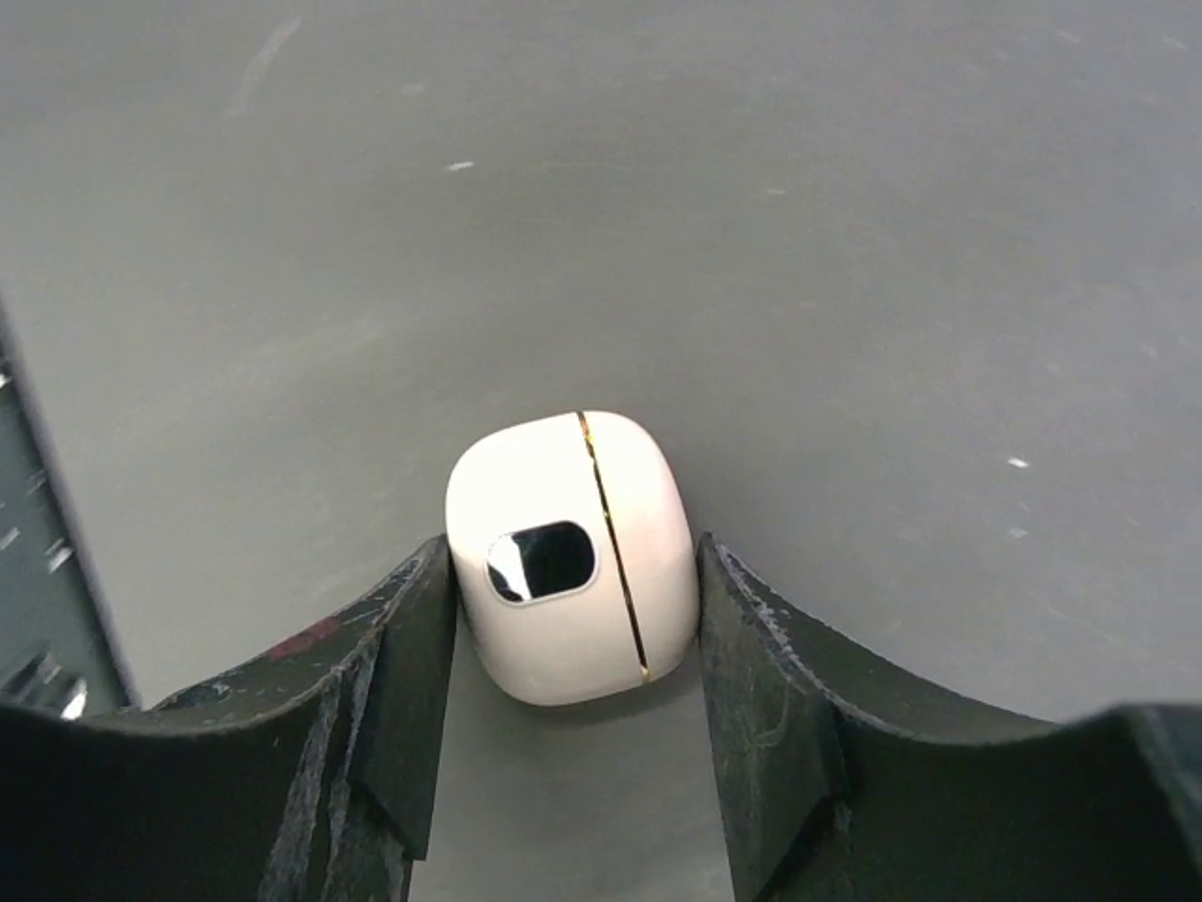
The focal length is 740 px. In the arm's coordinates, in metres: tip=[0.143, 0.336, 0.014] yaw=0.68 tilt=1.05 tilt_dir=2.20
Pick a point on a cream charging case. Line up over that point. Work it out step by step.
Cream charging case: pixel (570, 540)
Where the gripper would land: (582, 557)
Offset right in the image ≈ -0.004 m
Offset up in the image ≈ 0.002 m
Image right, in the arm's axes = (cos(yaw), sin(yaw)) = (cos(0.68), sin(0.68)) = (0.778, 0.629)
Image up, in the arm's axes = (-sin(yaw), cos(yaw)) = (-0.629, 0.778)
Move = offset right * image right + offset up * image up = -0.004 * (0.778, 0.629) + 0.002 * (-0.629, 0.778) = (-0.004, -0.001) m
Target = tip + move = (0.143, 0.336) + (-0.004, -0.001) = (0.139, 0.335) m
Length of the move = sqrt((-0.004)^2 + (-0.001)^2) = 0.004 m
Already lined up (within 0.02 m)? 0.004 < 0.02, so yes
